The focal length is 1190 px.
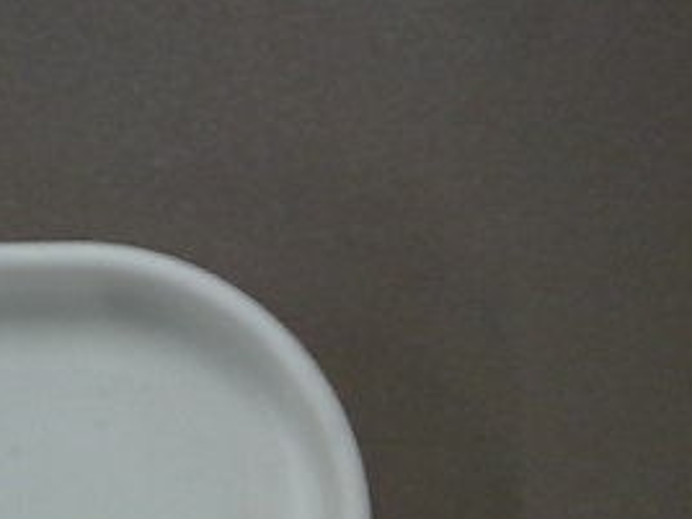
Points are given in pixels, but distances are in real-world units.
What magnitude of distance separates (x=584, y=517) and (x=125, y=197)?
0.071 metres

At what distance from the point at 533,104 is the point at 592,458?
0.045 metres

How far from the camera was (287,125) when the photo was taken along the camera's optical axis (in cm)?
15.1

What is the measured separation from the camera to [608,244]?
0.154 metres

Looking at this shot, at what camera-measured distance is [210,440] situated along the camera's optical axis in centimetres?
15.1

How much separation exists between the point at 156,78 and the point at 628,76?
59 millimetres

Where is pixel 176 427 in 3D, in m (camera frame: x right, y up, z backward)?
(-0.021, -0.021, -0.151)

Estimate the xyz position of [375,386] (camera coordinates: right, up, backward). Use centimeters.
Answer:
(0.4, -1.6, -15.3)

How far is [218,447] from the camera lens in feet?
0.496

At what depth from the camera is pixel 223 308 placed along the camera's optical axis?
0.150 m

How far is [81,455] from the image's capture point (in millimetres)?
150

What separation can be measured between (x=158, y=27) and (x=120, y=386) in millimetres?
46

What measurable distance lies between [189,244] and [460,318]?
3.6cm

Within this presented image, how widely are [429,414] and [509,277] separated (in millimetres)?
20

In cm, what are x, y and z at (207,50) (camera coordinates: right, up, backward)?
(-1.7, 2.6, -15.0)

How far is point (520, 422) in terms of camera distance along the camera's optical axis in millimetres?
154

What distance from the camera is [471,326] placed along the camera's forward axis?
0.153 meters

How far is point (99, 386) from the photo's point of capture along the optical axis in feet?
0.491
